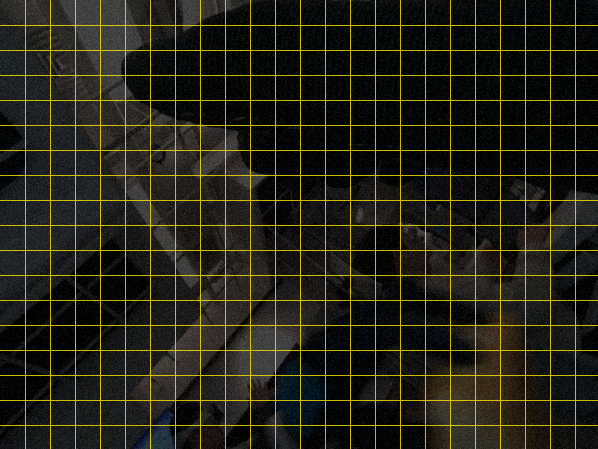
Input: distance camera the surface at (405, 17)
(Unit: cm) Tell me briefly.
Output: Depth: 6.6 cm.
